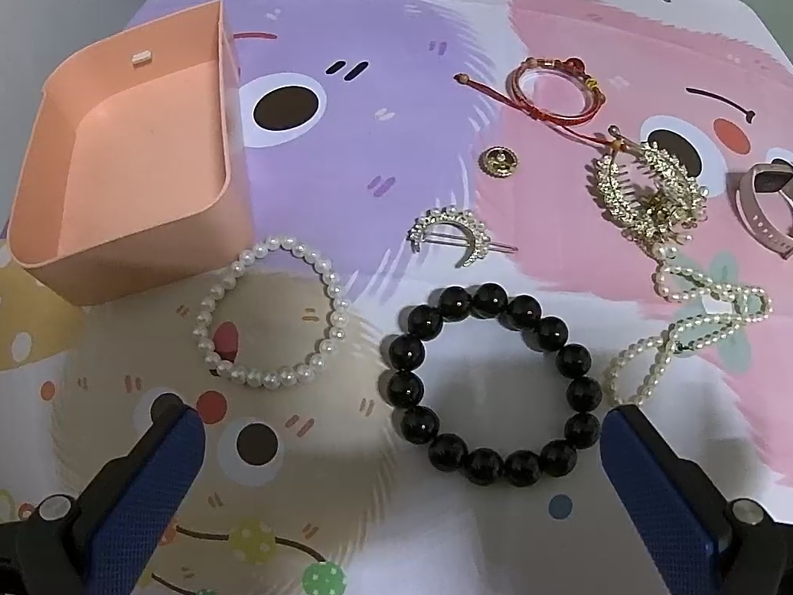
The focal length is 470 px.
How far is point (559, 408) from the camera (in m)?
0.19
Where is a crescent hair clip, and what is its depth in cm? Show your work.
Position in the image: (478, 242)
Endpoints: (415, 221), (505, 253)
Apparent size = √((505 - 415)² + (253 - 221)²) = 96 px
True size ≈ 4.6 cm
Depth = focal length · true size / apparent size = 470 · 4.6 / 96 = 22.5 cm
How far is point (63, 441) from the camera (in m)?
0.18
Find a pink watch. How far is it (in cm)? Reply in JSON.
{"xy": [763, 179], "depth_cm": 23.1}
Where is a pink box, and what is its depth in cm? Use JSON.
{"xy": [133, 197], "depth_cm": 24.0}
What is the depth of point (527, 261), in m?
0.22
